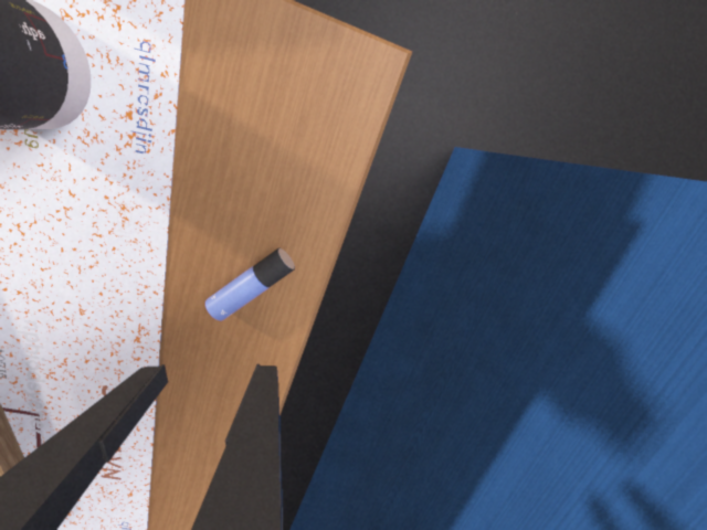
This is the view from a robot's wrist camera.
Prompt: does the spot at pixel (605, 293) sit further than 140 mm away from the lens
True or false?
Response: True

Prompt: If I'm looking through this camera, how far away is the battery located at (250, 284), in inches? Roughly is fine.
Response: 7 in

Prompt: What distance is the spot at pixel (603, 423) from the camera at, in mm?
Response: 267 mm

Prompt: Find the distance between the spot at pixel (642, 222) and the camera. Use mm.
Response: 289 mm

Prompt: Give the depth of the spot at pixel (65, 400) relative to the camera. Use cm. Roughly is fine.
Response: 23 cm

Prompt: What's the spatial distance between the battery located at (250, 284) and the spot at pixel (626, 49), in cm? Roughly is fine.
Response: 94 cm

